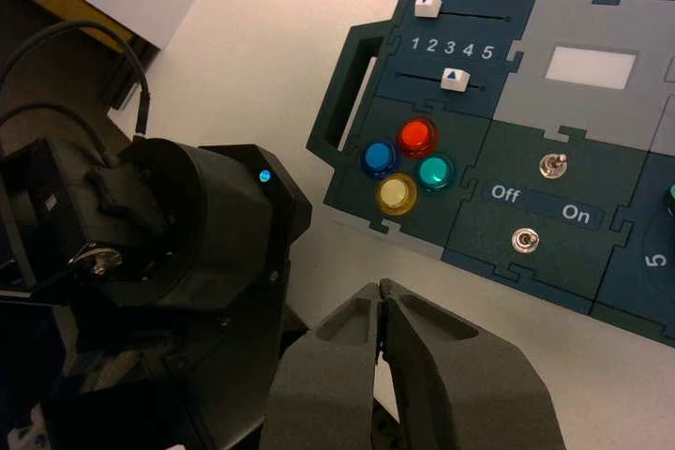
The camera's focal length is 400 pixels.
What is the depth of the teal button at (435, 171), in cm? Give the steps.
Real size ≈ 2.6 cm
Endpoints: (435, 155), (435, 190)
Size in pixels = 190 - 155 = 35 px
Distance from the camera = focal length × real size / size in pixels = 400 × 2.6 / 35 = 29.7 cm
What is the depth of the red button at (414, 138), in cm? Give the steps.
Real size ≈ 3.0 cm
Endpoints: (397, 138), (437, 138)
Size in pixels = 437 - 397 = 40 px
Distance from the camera = focal length × real size / size in pixels = 400 × 3.0 / 40 = 30.0 cm
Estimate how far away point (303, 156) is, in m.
0.454
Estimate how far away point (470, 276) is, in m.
0.361
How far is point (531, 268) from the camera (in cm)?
26.4
